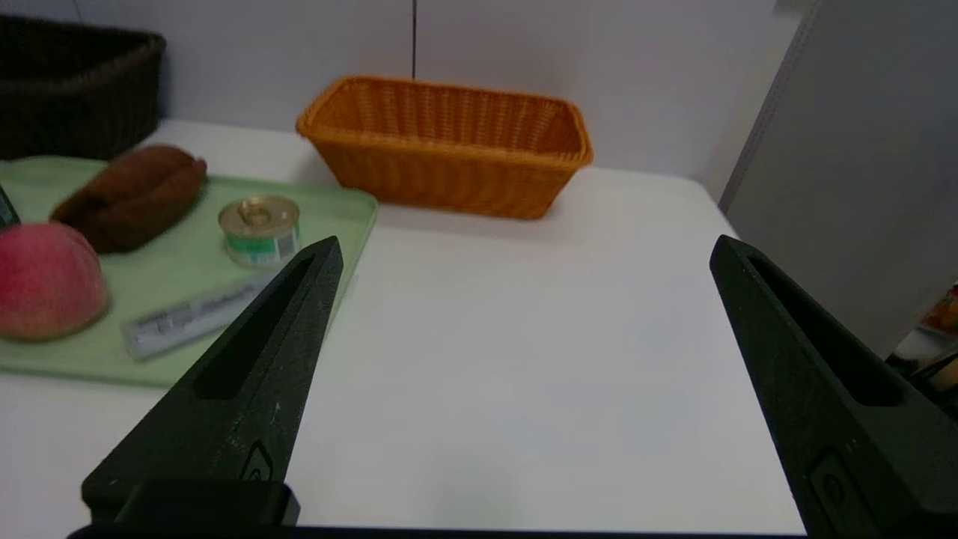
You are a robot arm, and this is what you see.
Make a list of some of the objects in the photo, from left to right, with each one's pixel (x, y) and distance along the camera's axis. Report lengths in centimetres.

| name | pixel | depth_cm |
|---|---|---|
| pink peach | [52, 285] | 31.2 |
| black wicker basket | [66, 89] | 44.6 |
| brown sweet potato | [141, 193] | 40.2 |
| green tray | [191, 259] | 41.5 |
| small tin can | [260, 231] | 39.7 |
| orange wicker basket | [416, 143] | 44.5 |

